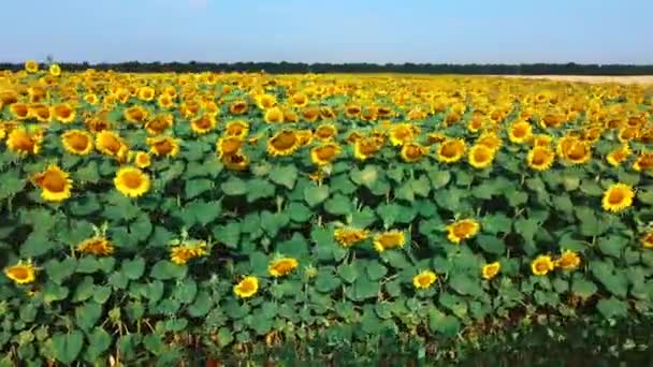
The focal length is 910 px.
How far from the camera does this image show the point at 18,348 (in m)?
4.21

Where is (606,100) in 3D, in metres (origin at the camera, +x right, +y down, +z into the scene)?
(3.32, -0.99, 10.78)

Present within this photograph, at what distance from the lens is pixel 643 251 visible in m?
4.69

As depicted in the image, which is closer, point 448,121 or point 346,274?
point 346,274

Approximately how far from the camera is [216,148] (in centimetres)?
449

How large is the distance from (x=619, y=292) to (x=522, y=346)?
0.72 m

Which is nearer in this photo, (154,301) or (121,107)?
(154,301)

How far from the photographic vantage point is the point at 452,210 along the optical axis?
4.42m

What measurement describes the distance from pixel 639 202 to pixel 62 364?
10.1 feet

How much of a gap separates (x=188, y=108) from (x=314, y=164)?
1.12 meters

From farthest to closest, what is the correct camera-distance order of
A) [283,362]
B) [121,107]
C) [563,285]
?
[121,107] > [563,285] > [283,362]

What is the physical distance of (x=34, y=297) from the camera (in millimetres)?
4141

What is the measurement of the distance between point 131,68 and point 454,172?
29.8 meters

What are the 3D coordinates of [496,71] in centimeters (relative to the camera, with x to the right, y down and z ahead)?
(960, -633, 5122)

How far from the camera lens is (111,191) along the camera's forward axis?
426 cm

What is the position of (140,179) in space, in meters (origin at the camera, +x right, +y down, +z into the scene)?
(-0.85, -0.02, 4.14)

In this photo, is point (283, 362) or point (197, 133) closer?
point (283, 362)

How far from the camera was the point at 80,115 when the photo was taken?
5.50 m

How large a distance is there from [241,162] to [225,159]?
8cm

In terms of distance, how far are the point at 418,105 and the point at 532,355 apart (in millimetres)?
3127

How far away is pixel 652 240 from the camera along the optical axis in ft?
15.1

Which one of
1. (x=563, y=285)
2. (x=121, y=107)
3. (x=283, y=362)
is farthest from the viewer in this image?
(x=121, y=107)

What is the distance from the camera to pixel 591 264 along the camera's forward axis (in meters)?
4.66
